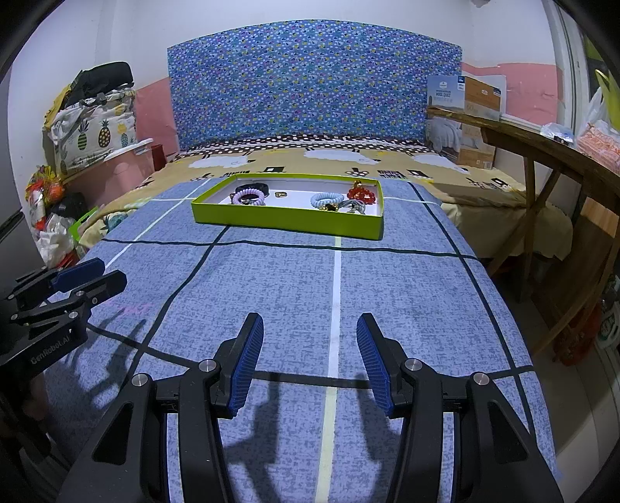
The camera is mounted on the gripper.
point (282, 213) / point (145, 363) distance (inches) = 9
sensor-to-point (145, 363) distance (inches) = 6
point-to-point distance point (502, 224)–point (117, 284) (inches) = 35
point (117, 284) camera distance (inches) = 6
Distance (point (312, 365), point (309, 462)) (inches) = 3
point (502, 224) observed depth (inches) = 22
